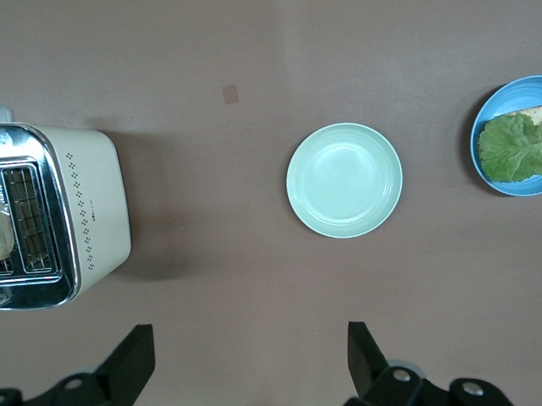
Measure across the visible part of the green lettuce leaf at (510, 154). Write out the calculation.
Actual size ≈ 10.8 cm
Opposite edges: (510, 116), (510, 181)
Size in pixels = 181 − 116 = 65 px
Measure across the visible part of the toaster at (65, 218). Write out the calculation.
Actual size ≈ 24.2 cm
Opposite edges: (65, 128), (65, 303)
Size in pixels = 303 − 128 = 175 px
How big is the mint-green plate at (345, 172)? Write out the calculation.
Actual size ≈ 19.9 cm
Opposite edges: (344, 123), (344, 238)
Size in pixels = 238 − 123 = 115 px
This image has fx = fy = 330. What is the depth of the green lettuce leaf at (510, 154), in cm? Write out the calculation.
Distance from the camera = focal length × actual size / size in pixels = 330 × 10.8 / 65 = 54.8 cm
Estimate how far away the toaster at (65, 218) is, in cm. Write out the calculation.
Distance from the camera = focal length × actual size / size in pixels = 330 × 24.2 / 175 = 45.6 cm
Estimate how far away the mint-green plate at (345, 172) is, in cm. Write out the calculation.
Distance from the camera = focal length × actual size / size in pixels = 330 × 19.9 / 115 = 57.1 cm
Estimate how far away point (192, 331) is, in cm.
64.5
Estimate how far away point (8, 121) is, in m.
0.45
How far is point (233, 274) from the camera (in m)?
0.62
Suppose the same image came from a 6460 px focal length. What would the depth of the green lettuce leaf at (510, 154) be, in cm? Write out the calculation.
Distance from the camera = focal length × actual size / size in pixels = 6460 × 10.8 / 65 = 1073.4 cm
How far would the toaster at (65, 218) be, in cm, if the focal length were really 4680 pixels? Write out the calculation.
Distance from the camera = focal length × actual size / size in pixels = 4680 × 24.2 / 175 = 647.2 cm
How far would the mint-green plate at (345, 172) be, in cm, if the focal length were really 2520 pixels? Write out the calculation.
Distance from the camera = focal length × actual size / size in pixels = 2520 × 19.9 / 115 = 436.1 cm
